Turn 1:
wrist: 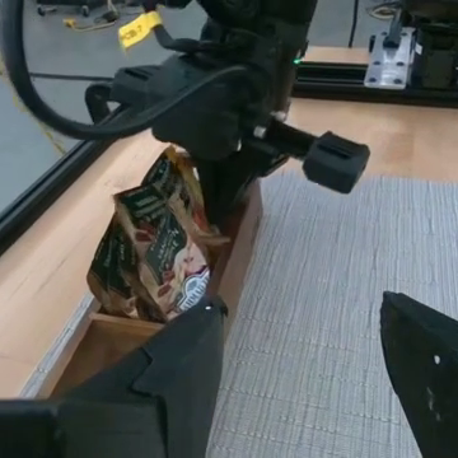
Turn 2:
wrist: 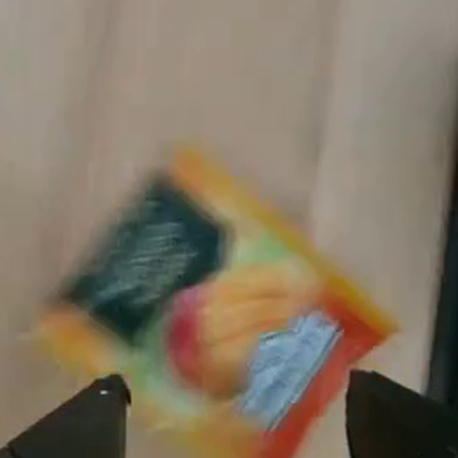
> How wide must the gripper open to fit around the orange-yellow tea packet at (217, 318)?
About 2.9 inches
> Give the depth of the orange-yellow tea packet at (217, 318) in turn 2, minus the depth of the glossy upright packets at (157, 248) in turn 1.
-3.7 inches
